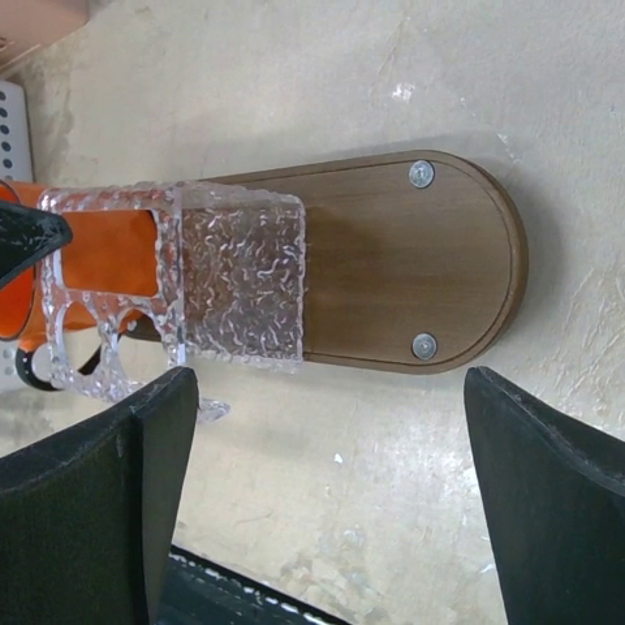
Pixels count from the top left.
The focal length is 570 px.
Along where the gripper points, the separation between its tips and the orange mug at (116, 233) is 12.4cm.
The side offset from the fingertips to the orange mug at (116, 233) works out to 10.6cm to the left.
